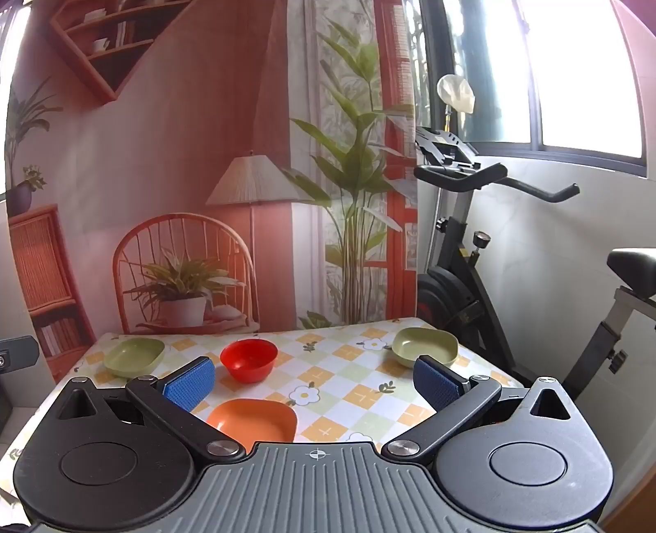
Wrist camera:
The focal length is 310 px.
[request] Is the spot at 378,331 nearer the camera than the red round bowl at 249,360, or is it the reverse?
[reply] the red round bowl at 249,360
[request] I need to know which of the exercise bike at 471,267 and the checkered table at 349,389 is farther from the camera.
[reply] the exercise bike
[request] Is it the case that the spot at 495,153 lies farther from the camera than the orange square plate at 254,420? Yes or no?
[reply] yes
[request] How much is the distance from the checkered table at 349,389 to the orange square plate at 254,420? Give it in centimetres. A rough figure will do.
[reply] 19 cm
